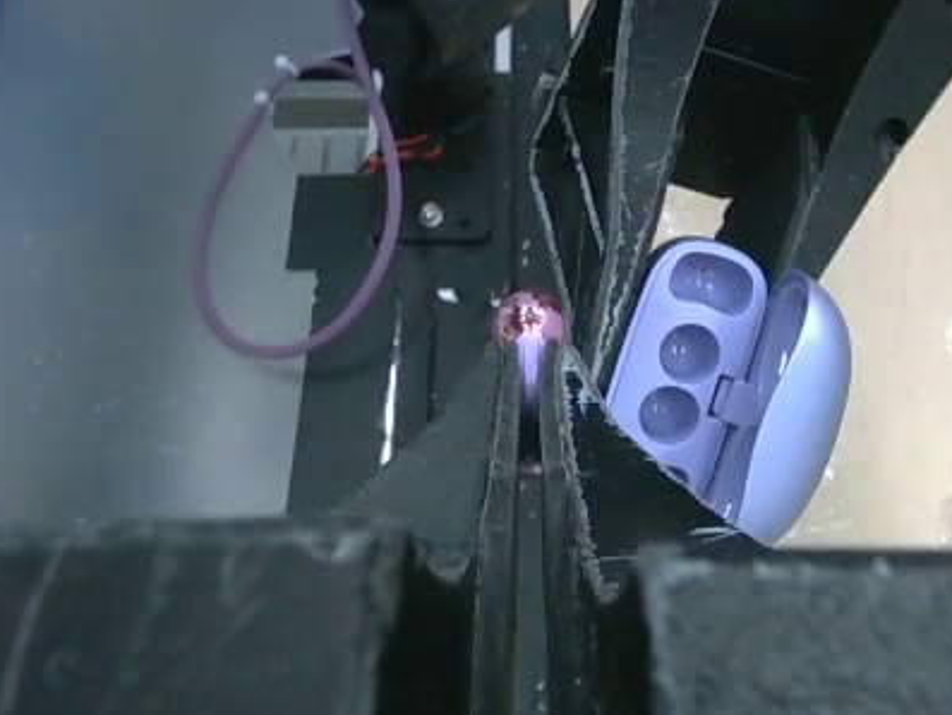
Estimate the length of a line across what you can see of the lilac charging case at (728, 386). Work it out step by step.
Actual span ~ 4.5 cm
Edge pixels: (625, 348), (838, 428)
Span in the image = sqrt((838 - 625)**2 + (428 - 348)**2) = 228 px
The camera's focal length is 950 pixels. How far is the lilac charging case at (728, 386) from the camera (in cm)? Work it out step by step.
Depth = focal length * actual span / span in the image = 950 * 4.5 / 228 = 18.8 cm
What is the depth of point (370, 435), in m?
0.485
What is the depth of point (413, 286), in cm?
53.1
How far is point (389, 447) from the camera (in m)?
0.481
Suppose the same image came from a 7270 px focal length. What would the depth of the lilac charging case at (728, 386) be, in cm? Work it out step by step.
Depth = focal length * actual span / span in the image = 7270 * 4.5 / 228 = 143.5 cm
